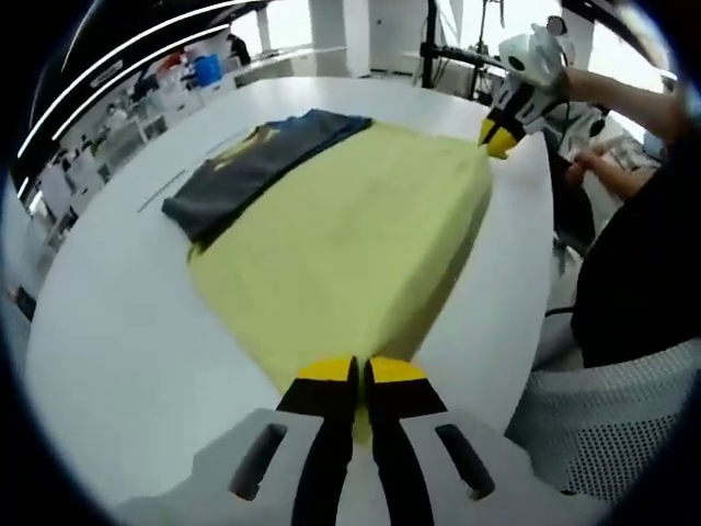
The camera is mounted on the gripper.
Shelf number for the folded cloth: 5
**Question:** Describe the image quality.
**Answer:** Slightly blurry, with fisheye distortion

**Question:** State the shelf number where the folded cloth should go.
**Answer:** The folded cloth should go on shelf 5.

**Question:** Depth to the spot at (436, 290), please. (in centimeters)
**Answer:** around 17.5 cm

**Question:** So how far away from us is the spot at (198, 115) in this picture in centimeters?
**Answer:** around 58.8 cm

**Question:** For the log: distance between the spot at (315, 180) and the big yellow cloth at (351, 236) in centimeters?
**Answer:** around 9.8 cm

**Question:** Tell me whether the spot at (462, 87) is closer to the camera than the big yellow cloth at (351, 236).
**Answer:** no

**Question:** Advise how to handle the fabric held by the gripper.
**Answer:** Grip it by the edge and move it slowly so it stays flat and doesn't bunch up.

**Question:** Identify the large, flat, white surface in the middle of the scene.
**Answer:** It is a white tabletop.

